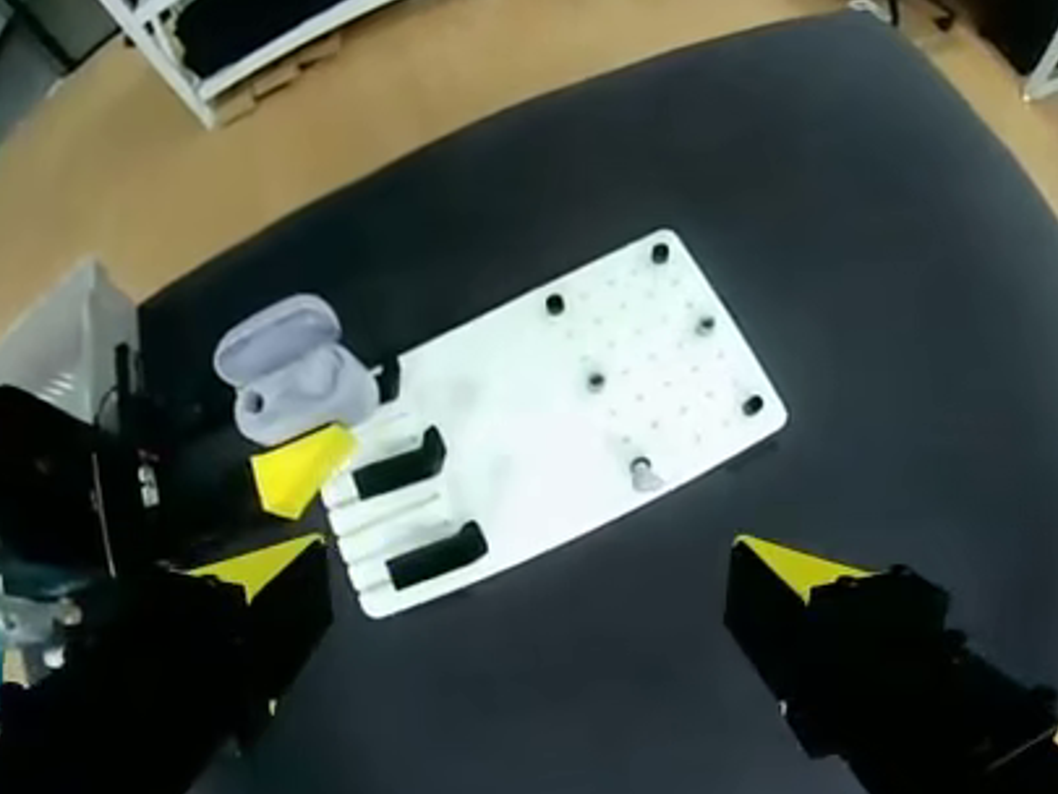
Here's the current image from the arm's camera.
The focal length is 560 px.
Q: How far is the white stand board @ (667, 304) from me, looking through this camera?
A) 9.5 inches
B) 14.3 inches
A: B) 14.3 inches
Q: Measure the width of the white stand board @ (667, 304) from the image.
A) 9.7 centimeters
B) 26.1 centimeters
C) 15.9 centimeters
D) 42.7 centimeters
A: C) 15.9 centimeters
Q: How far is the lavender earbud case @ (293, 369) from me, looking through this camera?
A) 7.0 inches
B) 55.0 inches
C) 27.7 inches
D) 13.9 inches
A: A) 7.0 inches
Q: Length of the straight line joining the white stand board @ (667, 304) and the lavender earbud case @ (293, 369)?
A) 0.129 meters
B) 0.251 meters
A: B) 0.251 meters
